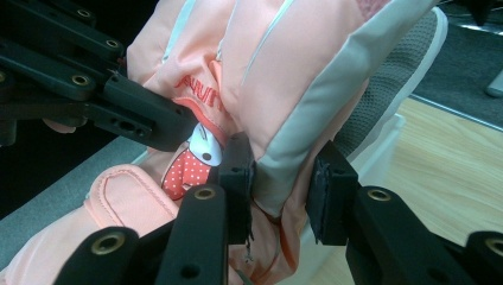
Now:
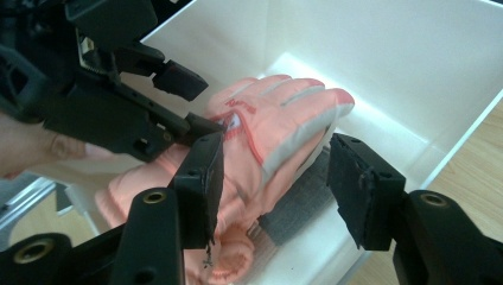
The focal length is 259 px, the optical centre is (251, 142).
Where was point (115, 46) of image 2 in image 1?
moved
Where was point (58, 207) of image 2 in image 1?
hidden
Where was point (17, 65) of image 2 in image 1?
moved
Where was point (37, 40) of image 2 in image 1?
moved
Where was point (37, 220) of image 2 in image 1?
hidden
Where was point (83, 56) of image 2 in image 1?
moved
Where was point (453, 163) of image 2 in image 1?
hidden
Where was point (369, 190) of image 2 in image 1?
on the gripper
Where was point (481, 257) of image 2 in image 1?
on the gripper
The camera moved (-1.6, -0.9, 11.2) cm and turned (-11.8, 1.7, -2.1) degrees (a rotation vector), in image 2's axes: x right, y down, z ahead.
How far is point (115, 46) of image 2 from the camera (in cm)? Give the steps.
Match in image 1: it moved, so can't triangulate
Depth by eye: about 11.5 cm
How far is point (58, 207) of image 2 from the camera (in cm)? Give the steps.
Match in image 1: hidden, so can't triangulate
Depth by eye: about 31.7 cm
